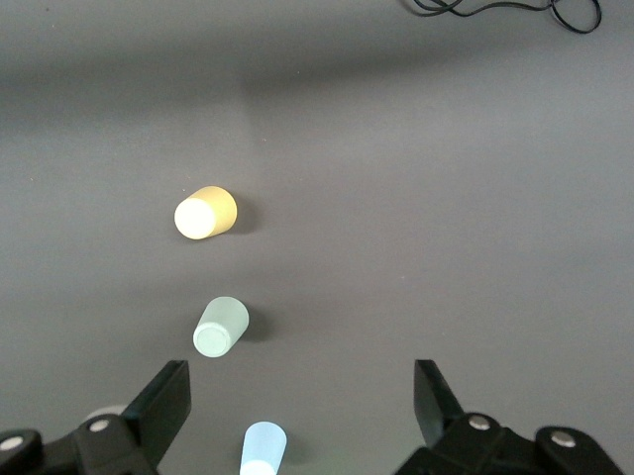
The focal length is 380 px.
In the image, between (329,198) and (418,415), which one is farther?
(329,198)

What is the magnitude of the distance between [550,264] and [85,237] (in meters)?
0.752

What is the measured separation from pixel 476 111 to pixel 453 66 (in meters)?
0.074

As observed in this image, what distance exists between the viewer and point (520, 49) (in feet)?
1.798

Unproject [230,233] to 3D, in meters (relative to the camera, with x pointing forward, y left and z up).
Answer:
(0.610, 0.142, 0.009)

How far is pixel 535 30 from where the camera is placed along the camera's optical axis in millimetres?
543

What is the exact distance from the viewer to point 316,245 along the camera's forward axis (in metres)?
0.613

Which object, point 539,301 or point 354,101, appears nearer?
point 354,101

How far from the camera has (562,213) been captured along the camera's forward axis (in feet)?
1.959

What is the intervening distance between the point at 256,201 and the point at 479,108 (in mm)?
365

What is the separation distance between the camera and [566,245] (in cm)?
60.8

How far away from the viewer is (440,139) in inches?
22.65

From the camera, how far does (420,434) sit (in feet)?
2.249

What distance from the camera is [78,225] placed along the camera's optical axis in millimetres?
610

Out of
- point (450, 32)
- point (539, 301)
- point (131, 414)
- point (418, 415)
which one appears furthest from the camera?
point (539, 301)

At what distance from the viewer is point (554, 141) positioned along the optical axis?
574 mm

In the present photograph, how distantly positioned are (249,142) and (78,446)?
20.61 inches

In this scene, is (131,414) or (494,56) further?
(494,56)

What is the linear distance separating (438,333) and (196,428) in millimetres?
463

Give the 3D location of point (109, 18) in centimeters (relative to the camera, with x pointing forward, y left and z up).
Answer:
(54.5, 30.2, 31.7)

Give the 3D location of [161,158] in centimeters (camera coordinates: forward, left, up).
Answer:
(58.6, 24.2, 12.3)

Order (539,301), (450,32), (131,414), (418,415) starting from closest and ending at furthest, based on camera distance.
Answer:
(131,414) → (418,415) → (450,32) → (539,301)

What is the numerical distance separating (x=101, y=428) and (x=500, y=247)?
61.6 centimetres
